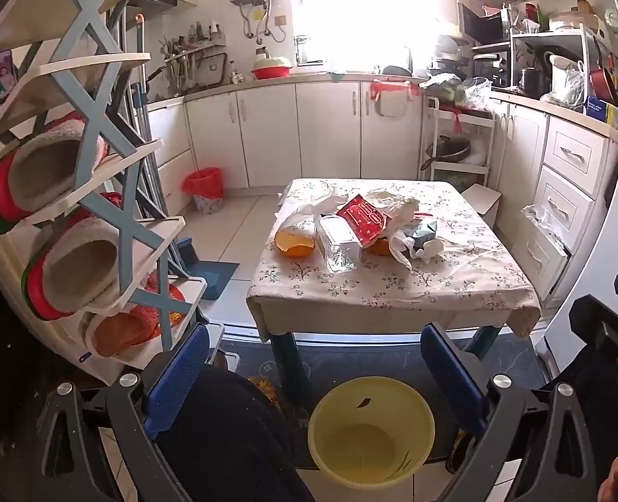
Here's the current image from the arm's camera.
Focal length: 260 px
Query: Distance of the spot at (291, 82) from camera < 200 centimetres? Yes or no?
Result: Yes
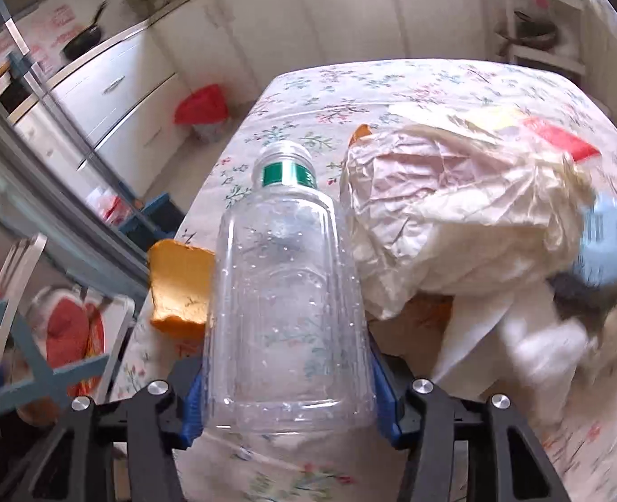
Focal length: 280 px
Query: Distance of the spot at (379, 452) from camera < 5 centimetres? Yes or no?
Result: No
